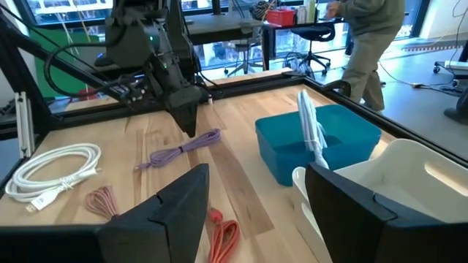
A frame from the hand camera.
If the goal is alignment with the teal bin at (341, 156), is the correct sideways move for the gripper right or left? right
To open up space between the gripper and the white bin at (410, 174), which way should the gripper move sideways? left
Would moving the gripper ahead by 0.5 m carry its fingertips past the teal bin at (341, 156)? yes
